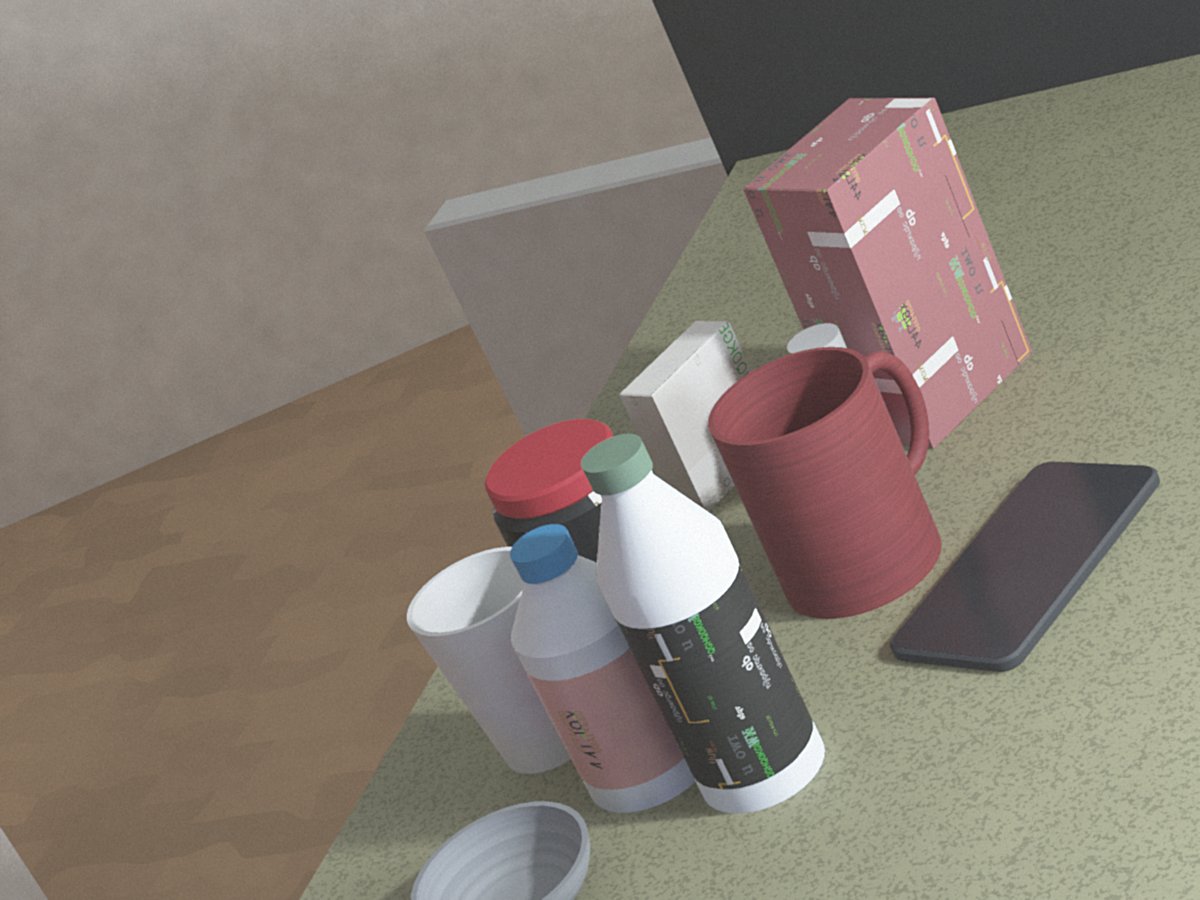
Pixel (114, 373) lies at a distance from the bottle at (699, 636) of about 2.92 meters.
Seen from the camera, of the box at (893, 254) and pixel (235, 883) the further one is pixel (235, 883).
When pixel (210, 564) and the bottle at (699, 636) are compared by camera distance, the farther is pixel (210, 564).
The camera is separated from the cup at (487, 656) by 1.30 meters.
The distance between the lens and pixel (498, 579) is 1.36 meters.
